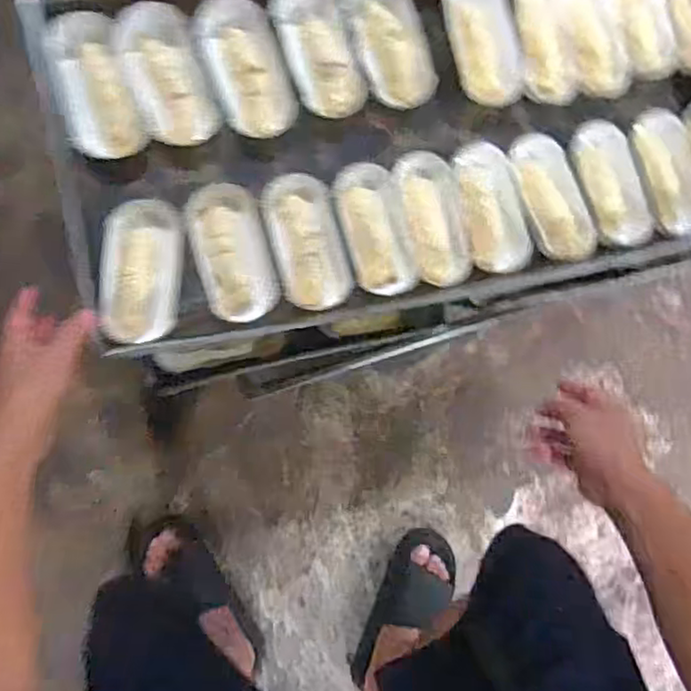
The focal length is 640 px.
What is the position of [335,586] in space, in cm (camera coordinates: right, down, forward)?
(-1.9, 37.9, 104.5)

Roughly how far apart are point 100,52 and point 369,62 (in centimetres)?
29.0

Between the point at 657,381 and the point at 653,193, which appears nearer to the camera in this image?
the point at 653,193

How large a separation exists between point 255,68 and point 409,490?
699 mm

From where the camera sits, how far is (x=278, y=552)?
1014mm

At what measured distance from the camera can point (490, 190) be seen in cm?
73.6

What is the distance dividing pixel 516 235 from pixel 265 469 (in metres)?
0.519

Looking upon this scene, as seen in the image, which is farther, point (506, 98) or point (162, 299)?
point (506, 98)

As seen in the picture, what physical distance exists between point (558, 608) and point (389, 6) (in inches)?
25.02

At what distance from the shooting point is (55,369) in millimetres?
473

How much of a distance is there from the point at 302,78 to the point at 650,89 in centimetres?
45.7

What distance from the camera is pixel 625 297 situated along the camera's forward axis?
114.1cm

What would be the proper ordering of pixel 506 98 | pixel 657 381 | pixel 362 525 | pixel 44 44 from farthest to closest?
pixel 657 381
pixel 362 525
pixel 506 98
pixel 44 44

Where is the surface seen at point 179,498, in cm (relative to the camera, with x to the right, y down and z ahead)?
(-25.5, 23.1, 97.5)

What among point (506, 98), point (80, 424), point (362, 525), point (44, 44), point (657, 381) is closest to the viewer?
point (44, 44)

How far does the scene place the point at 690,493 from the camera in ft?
3.881

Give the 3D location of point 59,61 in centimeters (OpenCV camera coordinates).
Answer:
(-28.3, -28.0, 59.5)

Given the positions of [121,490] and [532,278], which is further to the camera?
[121,490]

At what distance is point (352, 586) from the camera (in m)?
1.052

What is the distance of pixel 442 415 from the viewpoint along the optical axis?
107.8cm

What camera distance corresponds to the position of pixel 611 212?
0.780 m

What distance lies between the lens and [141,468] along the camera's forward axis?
3.160 ft

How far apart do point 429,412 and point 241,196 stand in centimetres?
54.6
